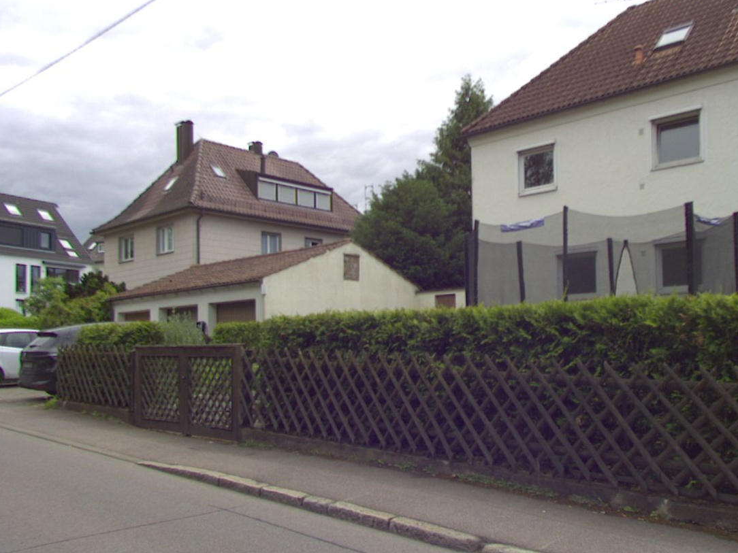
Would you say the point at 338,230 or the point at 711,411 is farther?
the point at 338,230

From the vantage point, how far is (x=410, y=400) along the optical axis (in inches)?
300

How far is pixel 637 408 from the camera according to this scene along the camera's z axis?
5.58m

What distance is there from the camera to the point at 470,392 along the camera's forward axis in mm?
6884

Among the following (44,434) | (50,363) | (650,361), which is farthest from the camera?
(50,363)

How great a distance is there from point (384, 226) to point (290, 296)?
611 centimetres

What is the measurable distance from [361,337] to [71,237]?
63.4 m

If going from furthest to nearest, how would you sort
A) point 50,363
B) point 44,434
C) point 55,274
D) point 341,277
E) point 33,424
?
1. point 55,274
2. point 341,277
3. point 50,363
4. point 33,424
5. point 44,434

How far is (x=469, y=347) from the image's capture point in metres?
7.12

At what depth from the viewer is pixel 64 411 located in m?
13.0

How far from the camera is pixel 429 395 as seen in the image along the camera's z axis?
23.4ft

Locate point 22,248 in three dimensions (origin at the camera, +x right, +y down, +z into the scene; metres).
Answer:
(-28.87, -2.18, 58.98)

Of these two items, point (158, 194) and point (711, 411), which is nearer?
point (711, 411)

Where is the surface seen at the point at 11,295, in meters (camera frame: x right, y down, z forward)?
(-29.12, 1.60, 57.46)

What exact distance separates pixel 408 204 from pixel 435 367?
54.8ft

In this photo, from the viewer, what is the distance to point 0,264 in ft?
187

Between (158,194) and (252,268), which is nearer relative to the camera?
(252,268)

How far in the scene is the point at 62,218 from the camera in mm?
66635

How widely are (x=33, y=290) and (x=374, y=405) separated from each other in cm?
5956

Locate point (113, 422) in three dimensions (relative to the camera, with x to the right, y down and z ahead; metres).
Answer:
(-4.29, 2.39, 11.59)

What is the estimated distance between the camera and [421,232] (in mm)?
23640

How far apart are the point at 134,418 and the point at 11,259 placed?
52714mm

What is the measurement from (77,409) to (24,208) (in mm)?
57786
